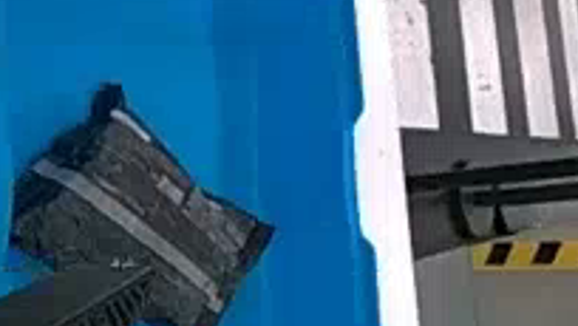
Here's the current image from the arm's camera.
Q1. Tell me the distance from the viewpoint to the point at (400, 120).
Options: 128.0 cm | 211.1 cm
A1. 211.1 cm

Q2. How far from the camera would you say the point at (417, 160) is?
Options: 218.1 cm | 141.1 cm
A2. 218.1 cm

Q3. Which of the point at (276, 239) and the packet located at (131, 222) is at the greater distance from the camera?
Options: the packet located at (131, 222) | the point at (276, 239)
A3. the point at (276, 239)

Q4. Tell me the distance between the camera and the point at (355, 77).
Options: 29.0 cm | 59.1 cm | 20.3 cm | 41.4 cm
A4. 41.4 cm

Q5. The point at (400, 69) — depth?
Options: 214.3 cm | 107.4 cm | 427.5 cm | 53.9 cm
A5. 214.3 cm

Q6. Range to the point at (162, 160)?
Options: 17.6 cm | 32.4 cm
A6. 32.4 cm

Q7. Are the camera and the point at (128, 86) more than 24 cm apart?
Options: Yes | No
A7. Yes

